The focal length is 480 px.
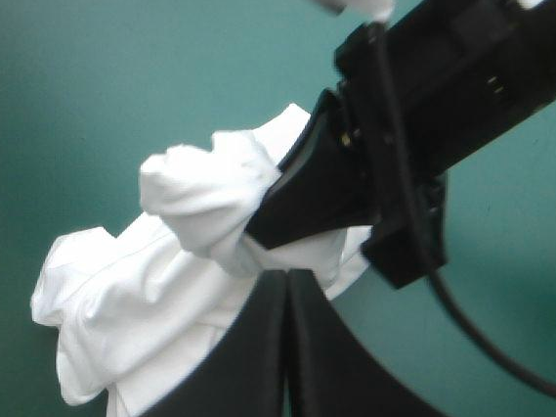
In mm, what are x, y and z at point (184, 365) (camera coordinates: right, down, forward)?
(-69, 115, 368)

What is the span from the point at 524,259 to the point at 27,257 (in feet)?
1.320

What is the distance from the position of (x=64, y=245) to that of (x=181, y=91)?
0.163 metres

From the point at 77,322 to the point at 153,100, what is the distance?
0.646 ft

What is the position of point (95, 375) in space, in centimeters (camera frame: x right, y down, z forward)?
(-12.8, 11.7, 35.4)

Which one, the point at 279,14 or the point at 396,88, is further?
the point at 279,14

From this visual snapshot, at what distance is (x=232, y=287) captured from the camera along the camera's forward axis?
0.375m

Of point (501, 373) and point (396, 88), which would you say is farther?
point (501, 373)

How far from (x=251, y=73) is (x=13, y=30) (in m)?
0.224

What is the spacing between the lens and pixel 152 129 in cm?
42.5

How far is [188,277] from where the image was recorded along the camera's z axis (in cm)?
36.4

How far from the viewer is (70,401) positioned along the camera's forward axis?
364 millimetres

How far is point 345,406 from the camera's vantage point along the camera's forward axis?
66 mm

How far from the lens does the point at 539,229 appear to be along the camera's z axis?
0.407 m

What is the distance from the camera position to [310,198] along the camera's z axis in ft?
0.670

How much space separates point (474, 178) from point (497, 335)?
12.8 cm

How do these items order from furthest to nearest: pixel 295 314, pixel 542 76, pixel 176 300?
pixel 176 300, pixel 542 76, pixel 295 314

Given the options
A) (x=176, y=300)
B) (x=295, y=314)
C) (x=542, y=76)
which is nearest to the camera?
(x=295, y=314)

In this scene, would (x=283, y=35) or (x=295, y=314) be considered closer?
(x=295, y=314)

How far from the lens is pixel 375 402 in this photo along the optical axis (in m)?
0.067

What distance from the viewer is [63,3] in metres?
0.453

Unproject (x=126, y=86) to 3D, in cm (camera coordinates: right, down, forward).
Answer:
(-13.7, -11.0, 43.5)

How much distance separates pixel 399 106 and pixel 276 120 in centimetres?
24.4
